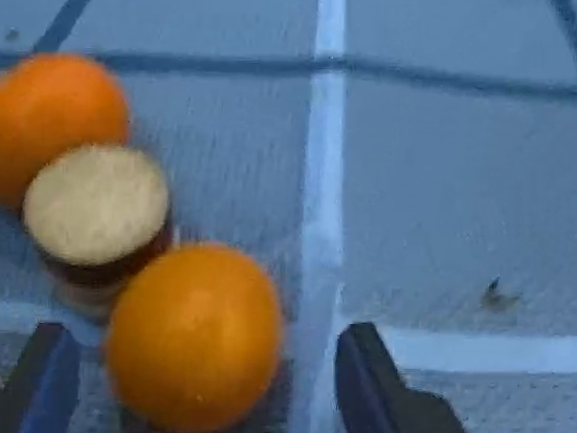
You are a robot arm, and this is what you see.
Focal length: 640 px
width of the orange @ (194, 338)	34 mm
